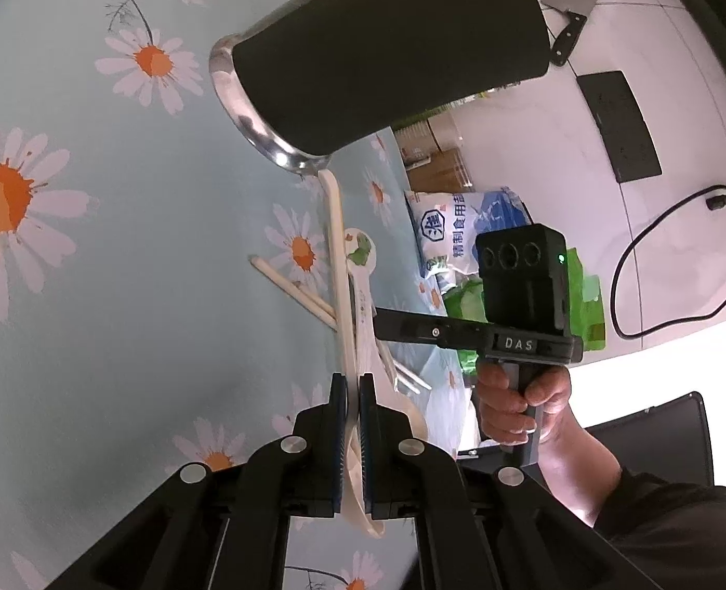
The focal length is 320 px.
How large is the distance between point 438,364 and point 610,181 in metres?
0.37

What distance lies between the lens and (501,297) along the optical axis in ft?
0.89

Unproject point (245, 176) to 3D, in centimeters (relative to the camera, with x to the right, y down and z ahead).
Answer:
(-5.7, -5.9, 14.3)

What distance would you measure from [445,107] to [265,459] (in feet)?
1.43

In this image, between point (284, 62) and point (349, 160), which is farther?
point (349, 160)

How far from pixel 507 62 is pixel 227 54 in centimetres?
14.9

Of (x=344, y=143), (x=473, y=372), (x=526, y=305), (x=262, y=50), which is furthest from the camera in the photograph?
(x=473, y=372)

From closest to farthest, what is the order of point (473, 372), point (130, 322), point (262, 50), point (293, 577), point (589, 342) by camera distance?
point (130, 322), point (293, 577), point (262, 50), point (589, 342), point (473, 372)

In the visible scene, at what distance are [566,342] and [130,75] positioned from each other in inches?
11.36

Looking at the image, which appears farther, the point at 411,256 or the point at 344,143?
the point at 411,256

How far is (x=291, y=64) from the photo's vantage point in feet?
0.41

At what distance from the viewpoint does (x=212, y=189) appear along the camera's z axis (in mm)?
123

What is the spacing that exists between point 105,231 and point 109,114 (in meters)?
0.05

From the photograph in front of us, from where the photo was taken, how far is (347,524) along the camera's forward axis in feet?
0.48

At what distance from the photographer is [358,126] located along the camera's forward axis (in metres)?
0.17

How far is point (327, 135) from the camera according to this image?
168 millimetres

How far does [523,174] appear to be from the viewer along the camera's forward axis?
397mm

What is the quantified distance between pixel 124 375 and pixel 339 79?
153 millimetres

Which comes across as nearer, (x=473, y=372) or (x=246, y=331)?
(x=246, y=331)

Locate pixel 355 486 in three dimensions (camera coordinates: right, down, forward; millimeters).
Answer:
(-3, 97, 143)

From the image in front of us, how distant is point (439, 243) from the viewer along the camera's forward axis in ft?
1.22

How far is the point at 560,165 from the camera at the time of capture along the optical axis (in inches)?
14.56

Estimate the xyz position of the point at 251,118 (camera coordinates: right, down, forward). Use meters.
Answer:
(-0.059, -0.094, 0.145)
